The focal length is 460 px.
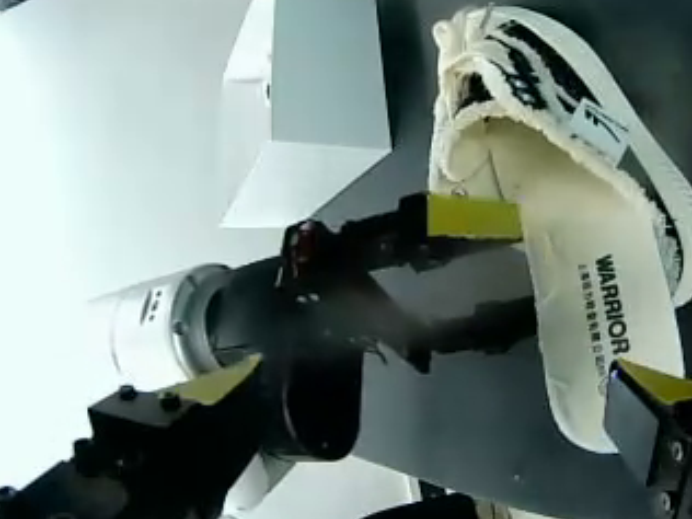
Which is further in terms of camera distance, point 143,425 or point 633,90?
point 633,90

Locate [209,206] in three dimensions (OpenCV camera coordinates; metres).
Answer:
(-0.518, -0.184, 1.674)

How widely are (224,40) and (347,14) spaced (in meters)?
1.464

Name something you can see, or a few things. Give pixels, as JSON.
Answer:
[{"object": "insole", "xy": [601, 312]}]

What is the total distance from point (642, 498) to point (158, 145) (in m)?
1.753

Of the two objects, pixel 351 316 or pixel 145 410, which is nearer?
pixel 145 410

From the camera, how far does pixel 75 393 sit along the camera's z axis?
1394 millimetres

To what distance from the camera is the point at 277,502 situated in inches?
63.19

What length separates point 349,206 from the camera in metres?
0.612

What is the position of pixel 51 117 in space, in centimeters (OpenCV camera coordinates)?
(-115.9, -48.4, 144.5)

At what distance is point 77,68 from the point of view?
1.494 meters

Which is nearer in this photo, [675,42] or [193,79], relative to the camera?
[675,42]

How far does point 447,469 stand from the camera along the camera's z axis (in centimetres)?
43.7

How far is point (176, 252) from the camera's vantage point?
63.37 inches

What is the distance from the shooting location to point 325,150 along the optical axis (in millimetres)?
486

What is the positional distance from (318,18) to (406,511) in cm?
141.8

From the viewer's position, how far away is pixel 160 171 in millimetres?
1610

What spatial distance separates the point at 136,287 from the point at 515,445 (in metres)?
0.319
